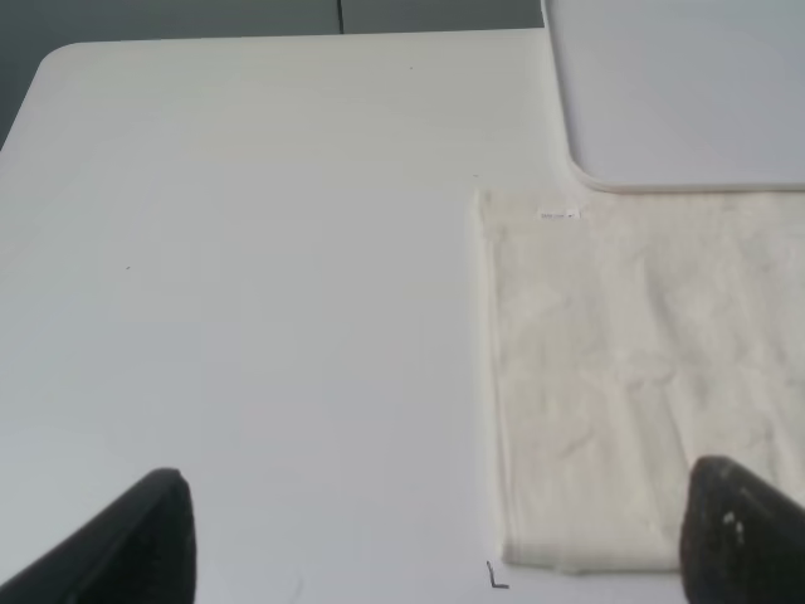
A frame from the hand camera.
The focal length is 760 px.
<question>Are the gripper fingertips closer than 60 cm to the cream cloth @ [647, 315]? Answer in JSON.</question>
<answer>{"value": true}</answer>
